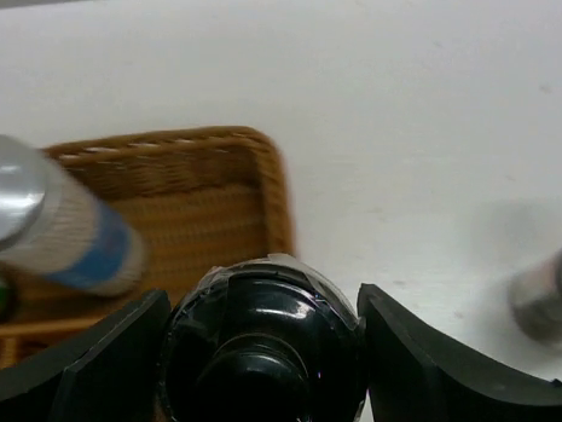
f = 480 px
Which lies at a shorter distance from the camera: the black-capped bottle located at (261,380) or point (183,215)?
black-capped bottle located at (261,380)
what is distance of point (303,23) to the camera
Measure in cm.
44.4
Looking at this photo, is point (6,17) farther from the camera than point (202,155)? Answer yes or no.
Yes.
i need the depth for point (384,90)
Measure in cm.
41.0
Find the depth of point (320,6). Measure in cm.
45.0
